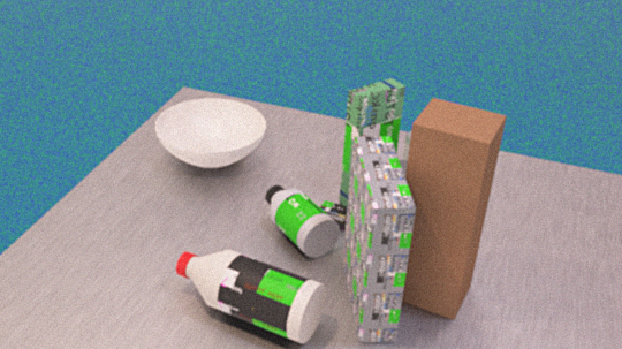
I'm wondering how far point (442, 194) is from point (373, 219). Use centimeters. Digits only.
10.0

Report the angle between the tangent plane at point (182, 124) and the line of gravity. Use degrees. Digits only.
42

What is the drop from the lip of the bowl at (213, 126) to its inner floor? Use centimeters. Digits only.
5.0

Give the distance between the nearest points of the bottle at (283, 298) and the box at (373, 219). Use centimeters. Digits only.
3.4

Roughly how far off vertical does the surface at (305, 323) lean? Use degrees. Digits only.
1

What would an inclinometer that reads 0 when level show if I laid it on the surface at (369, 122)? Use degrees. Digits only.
90

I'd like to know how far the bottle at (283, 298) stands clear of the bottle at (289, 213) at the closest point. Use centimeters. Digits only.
7.7

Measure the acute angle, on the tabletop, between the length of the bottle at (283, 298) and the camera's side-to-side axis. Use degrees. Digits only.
26

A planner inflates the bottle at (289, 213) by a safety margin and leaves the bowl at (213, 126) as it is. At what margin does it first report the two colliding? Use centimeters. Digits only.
9.2

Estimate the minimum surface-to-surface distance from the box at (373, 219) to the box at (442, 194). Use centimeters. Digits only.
0.6

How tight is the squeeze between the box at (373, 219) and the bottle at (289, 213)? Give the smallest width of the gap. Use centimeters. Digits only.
2.4

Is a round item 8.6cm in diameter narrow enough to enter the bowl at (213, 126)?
Yes.

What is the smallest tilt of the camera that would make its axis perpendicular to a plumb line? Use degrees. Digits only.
33

